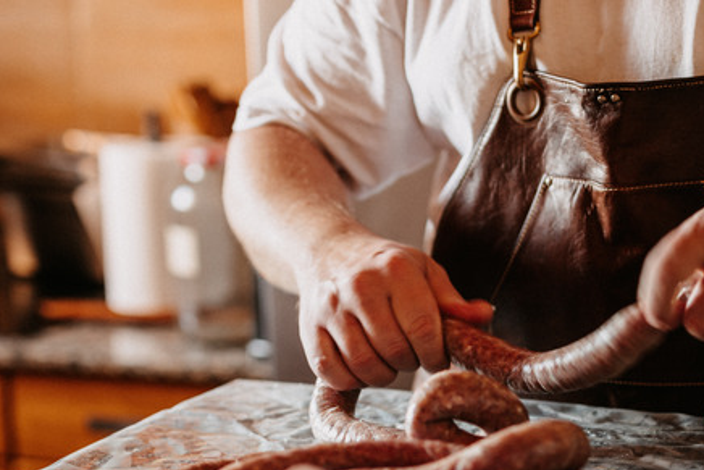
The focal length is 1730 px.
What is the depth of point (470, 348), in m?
1.289
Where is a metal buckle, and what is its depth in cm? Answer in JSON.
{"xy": [522, 78], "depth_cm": 147.8}
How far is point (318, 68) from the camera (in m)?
1.619
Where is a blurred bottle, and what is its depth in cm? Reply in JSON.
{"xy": [207, 254], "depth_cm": 221.8}
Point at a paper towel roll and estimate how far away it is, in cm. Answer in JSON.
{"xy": [136, 223], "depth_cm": 225.4}
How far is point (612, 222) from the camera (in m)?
1.442
